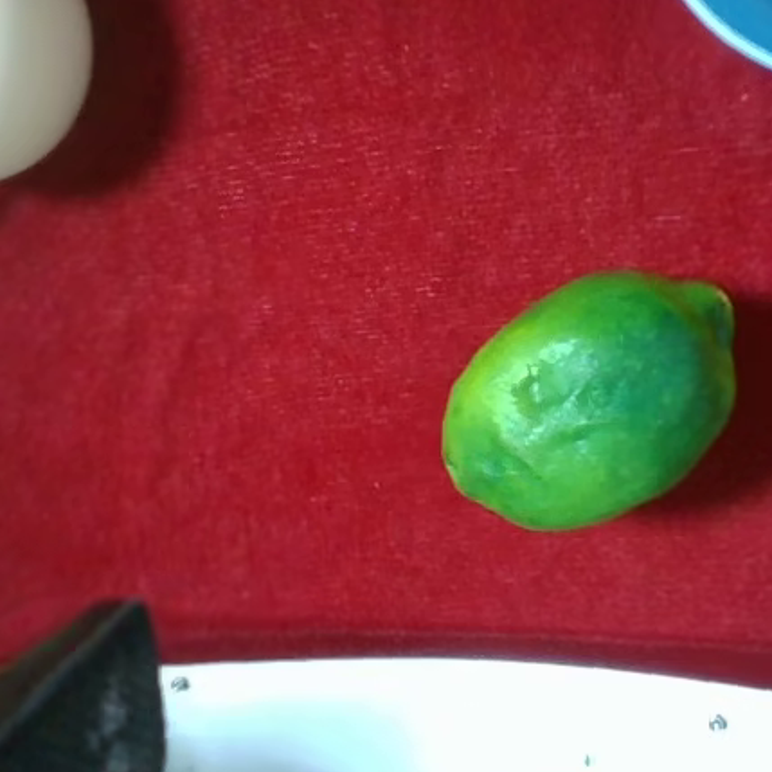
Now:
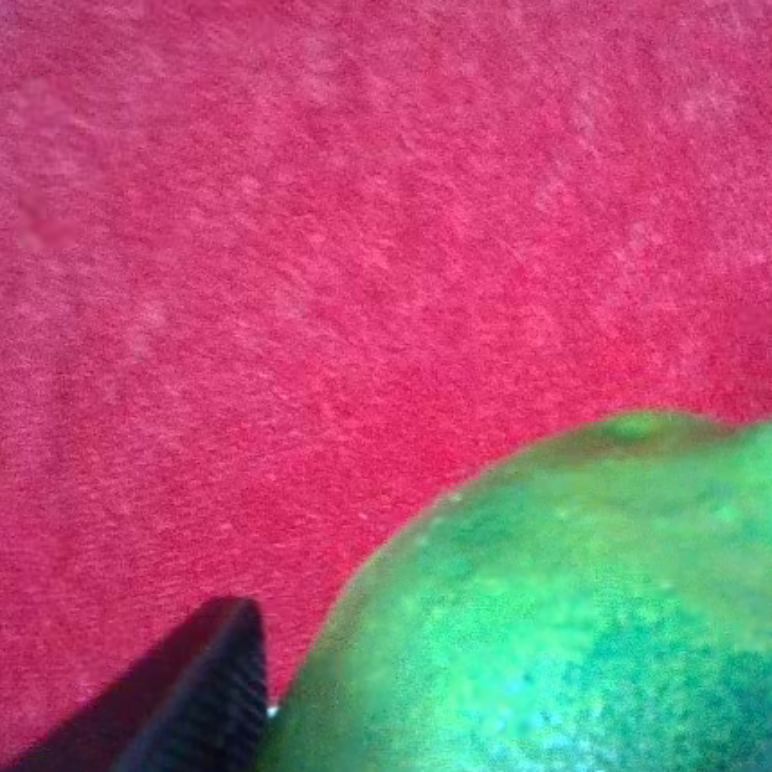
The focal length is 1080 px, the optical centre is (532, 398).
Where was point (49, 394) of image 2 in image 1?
[180, 351]
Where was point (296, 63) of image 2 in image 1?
[396, 146]
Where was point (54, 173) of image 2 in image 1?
[223, 195]
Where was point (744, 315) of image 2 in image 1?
hidden
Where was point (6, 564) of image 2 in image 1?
[118, 476]
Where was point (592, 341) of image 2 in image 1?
hidden
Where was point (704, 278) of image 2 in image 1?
hidden
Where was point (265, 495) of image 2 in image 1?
[311, 456]
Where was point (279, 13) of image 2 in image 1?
[393, 111]
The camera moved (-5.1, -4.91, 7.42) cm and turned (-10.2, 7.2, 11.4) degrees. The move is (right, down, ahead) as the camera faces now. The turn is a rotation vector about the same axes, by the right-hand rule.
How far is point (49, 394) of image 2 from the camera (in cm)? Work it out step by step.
Match in image 1: (180, 351)
Lens distortion: small
With the camera's turn undone = (180, 351) rotated by (10.2, -7.2, -11.4) degrees = (-8, 239)
Shift in y = 239 - 394 = -155 px
Pixels from centre = 239 - 398 = -159 px
Depth = (focal length * move down - pixels from centre * move ahead) / shift = (1080 * (-4.91) - (-159) * 7.42) / (-155) = (-5302.8 - (-1179.78)) / (-155) = -4123.02 / (-155) = 26.6 cm
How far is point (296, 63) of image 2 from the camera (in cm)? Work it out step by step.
Match in image 1: (396, 146)
Lens distortion: small
With the camera's turn undone = (396, 146) rotated by (10.2, -7.2, -11.4) degrees = (171, -27)
Shift in x = 171 - 296 = -125 px
Pixels from centre = 171 - 532 = -361 px
Depth = (focal length * move right - pixels from centre * move ahead) / shift = (1080 * (-5.1) - (-361) * 7.42) / (-125) = (-5508 - (-2678.62)) / (-125) = -2829.38 / (-125) = 22.6 cm
